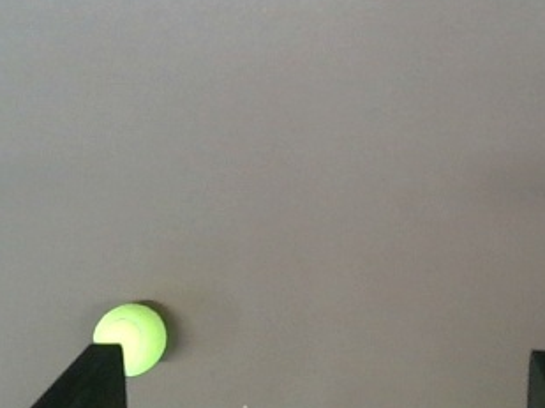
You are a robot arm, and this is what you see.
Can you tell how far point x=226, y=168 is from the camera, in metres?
0.658
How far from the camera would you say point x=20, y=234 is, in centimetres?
73.0
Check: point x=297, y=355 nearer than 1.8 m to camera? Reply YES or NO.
YES.
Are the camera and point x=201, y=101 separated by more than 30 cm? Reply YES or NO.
YES.
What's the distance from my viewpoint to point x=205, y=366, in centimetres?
73.3
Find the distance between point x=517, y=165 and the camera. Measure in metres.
0.594
